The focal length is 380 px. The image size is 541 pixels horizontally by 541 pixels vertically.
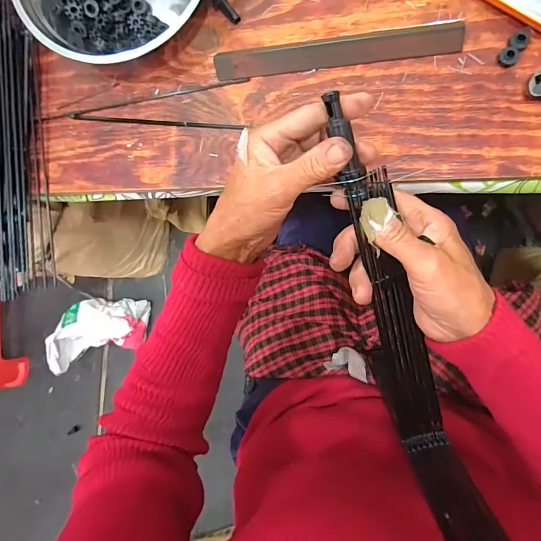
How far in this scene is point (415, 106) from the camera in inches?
14.41

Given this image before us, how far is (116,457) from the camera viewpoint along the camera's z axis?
310 millimetres

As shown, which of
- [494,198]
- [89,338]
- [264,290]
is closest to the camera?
[264,290]

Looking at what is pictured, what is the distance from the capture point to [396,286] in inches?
11.51

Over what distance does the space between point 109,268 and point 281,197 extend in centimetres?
99.9

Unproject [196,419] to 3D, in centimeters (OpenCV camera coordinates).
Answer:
(-6.4, 12.8, 36.3)

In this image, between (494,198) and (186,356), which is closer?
(186,356)

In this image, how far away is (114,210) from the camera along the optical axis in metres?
0.95

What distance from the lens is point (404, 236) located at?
256 mm

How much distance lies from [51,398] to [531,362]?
1.43 meters

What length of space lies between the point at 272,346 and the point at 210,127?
11.97 inches

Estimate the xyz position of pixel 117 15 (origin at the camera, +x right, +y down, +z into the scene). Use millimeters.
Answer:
(-181, -305, 422)

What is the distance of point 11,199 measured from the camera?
46.1cm

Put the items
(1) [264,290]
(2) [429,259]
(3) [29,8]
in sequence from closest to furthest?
1. (2) [429,259]
2. (3) [29,8]
3. (1) [264,290]

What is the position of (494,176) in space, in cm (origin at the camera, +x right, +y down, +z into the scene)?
(22.6, -9.6, 35.2)

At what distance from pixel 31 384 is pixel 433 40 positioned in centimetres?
153.0

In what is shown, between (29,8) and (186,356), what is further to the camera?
(29,8)

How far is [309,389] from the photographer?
485 mm

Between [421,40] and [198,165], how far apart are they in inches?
10.90

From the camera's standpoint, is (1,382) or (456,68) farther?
(1,382)

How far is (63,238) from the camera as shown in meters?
0.92

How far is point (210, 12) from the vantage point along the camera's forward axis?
0.42 metres

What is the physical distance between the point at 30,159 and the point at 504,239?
3.731 feet
